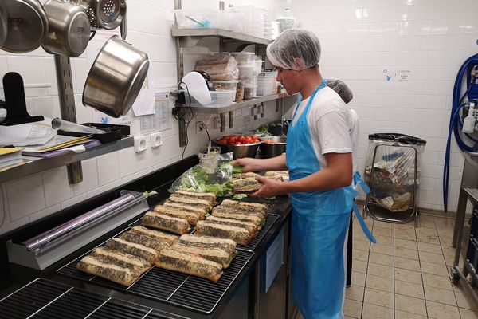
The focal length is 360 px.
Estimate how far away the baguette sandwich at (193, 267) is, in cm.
133.6
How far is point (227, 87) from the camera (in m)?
2.54
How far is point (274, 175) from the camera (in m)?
2.52
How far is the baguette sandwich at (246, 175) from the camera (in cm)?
240.6
